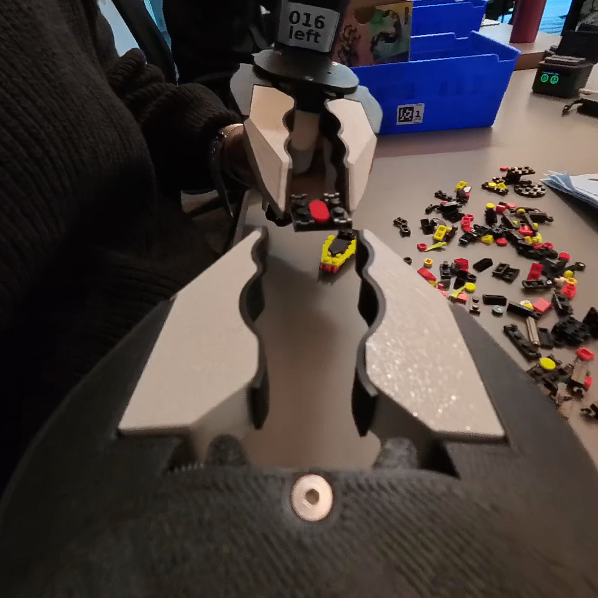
**Question:** Which is more close to camera, the spot at (593, 6) or the spot at (18, 325)? Format: JSON
**Answer:** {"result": "spot at (18, 325)"}

**Question:** Length of the straight line joining the black plate assembly at (318, 213) and the spot at (119, 109) in m? Format: JSON
**Answer:** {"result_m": 0.167}

**Question:** what is distance of the black plate assembly at (318, 213) to the camera
Report lengths in m. Format: JSON
**Answer:** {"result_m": 0.145}

**Question:** Which sits further from the lens, the spot at (428, 36) or the spot at (272, 347)? Format: JSON
**Answer:** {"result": "spot at (428, 36)"}

**Question:** Give the depth of the spot at (479, 93) relative to the camera. Report lengths in m. Format: JSON
**Answer:** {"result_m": 0.456}

**Question:** How far are the spot at (548, 535) and the spot at (593, 6) from each other in m? Format: JSON
**Answer:** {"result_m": 3.939}

**Question:** How far back from the lens is the spot at (119, 109) in m? Format: JSON
**Answer:** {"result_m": 0.214}

